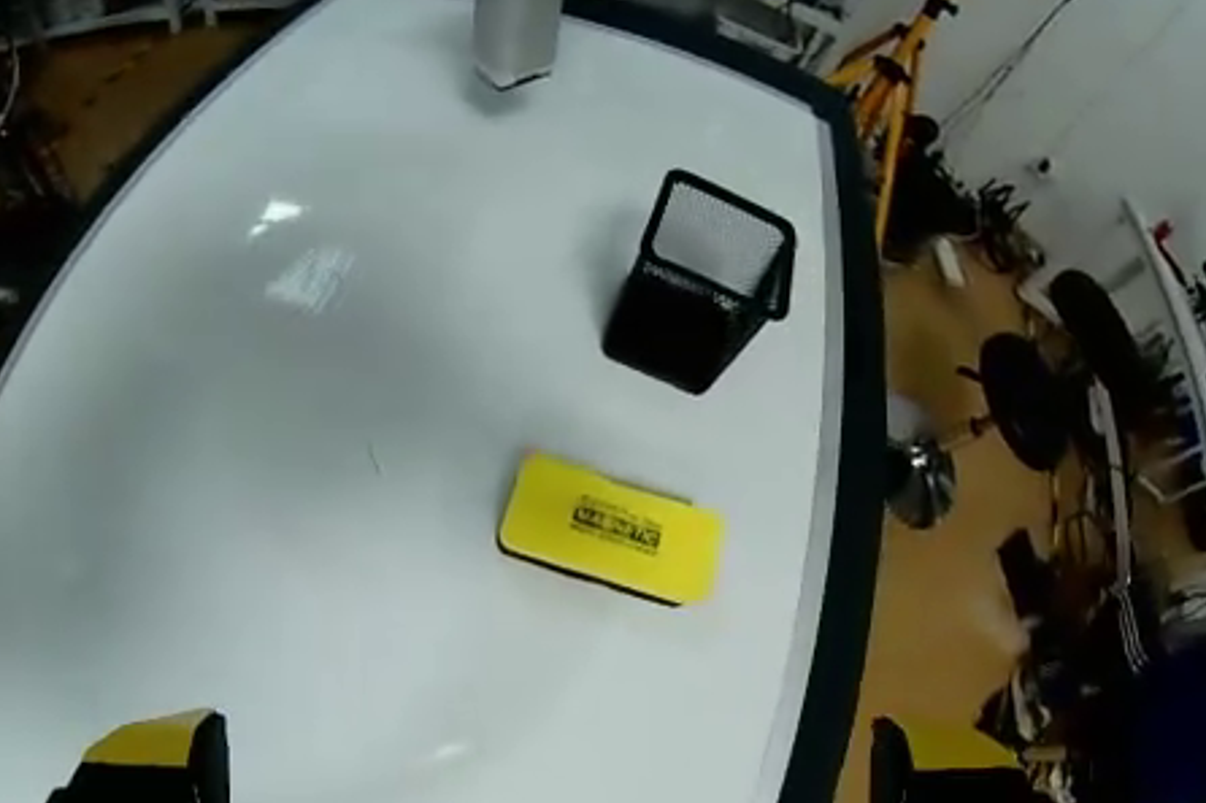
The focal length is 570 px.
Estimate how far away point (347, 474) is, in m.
0.294
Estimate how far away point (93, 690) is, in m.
0.229
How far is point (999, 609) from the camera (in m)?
1.252
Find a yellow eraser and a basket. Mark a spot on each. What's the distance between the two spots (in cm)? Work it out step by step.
Yellow eraser: at (574, 520), depth ≈ 27.8 cm
Basket: at (682, 336), depth ≈ 29.9 cm
Gap across the image ≈ 11.5 cm
Depth gap = 29.9 − 27.8 = 2.1 cm
Total distance = √(gap across the image² + depth gap²) = √(11.5² + 2.1²) = 11.7 cm
